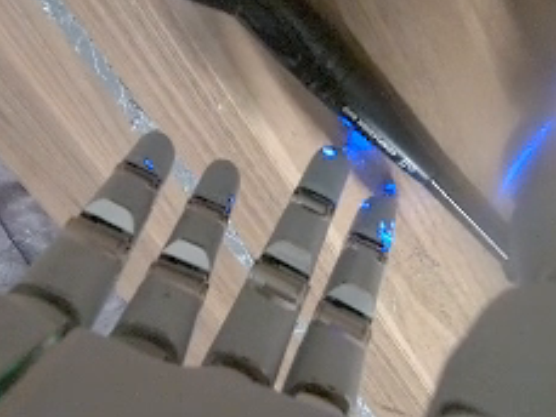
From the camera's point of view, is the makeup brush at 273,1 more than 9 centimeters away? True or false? true
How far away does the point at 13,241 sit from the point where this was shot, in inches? Estimated at 18.7 inches.
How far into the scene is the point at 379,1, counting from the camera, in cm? The point at 379,1 sits about 15.2 centimeters away.
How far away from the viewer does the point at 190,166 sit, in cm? That's 27.3 centimeters.
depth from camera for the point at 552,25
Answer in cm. 12.9 centimeters or so.
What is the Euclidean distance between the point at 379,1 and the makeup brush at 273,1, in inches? roughly 1.2 inches
